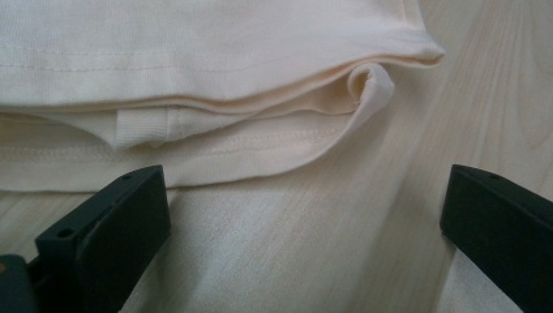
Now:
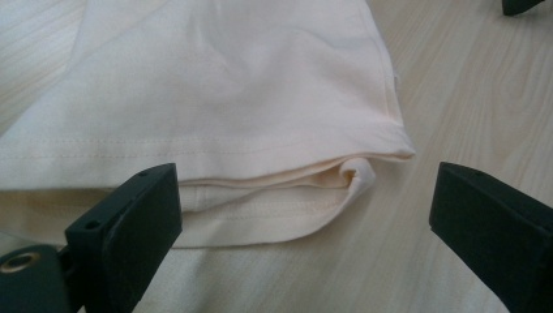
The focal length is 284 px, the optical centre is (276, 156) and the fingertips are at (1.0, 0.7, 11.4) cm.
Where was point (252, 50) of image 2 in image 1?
out of view
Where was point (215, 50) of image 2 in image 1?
out of view
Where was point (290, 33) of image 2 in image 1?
out of view
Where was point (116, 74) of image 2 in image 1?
out of view
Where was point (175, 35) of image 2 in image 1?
out of view
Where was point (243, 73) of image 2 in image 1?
out of view
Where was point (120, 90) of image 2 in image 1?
out of view
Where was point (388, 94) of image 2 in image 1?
out of view
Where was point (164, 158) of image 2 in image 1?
[123, 73]
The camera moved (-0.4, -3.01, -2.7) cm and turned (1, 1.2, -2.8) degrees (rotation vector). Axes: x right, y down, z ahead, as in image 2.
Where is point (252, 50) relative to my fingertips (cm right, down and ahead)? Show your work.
Same point in image 1: out of view, so can't triangulate
Depth by eye ≈ 15.2 cm
Right of the camera = (x − centre x) × depth ÷ focal length = (252 − 276) × 15.2 ÷ 284 = -1.3 cm
Down from the camera = (y − centre y) × depth ÷ focal length = (50 − 156) × 15.2 ÷ 284 = -5.7 cm
Offset = (right, down, depth) − fingertips = (-1.3, -5.7, 15.2) − (1.0, 0.7, 11.4) = (-2.3, -6.4, 3.8) cm
Would closing now pinch that exact spot? no
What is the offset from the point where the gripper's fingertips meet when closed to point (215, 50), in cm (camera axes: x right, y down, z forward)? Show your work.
Same point in image 1: out of view, so can't triangulate
Depth by eye ≈ 14.2 cm
Right of the camera = (x − centre x) × depth ÷ focal length = (215 − 276) × 14.2 ÷ 284 = -3.0 cm
Down from the camera = (y − centre y) × depth ÷ focal length = (50 − 156) × 14.2 ÷ 284 = -5.3 cm
Offset = (right, down, depth) − fingertips = (-3.0, -5.3, 14.2) − (1.0, 0.7, 11.4) = (-4.0, -6.0, 2.8) cm
Would closing now pinch that exact spot? no
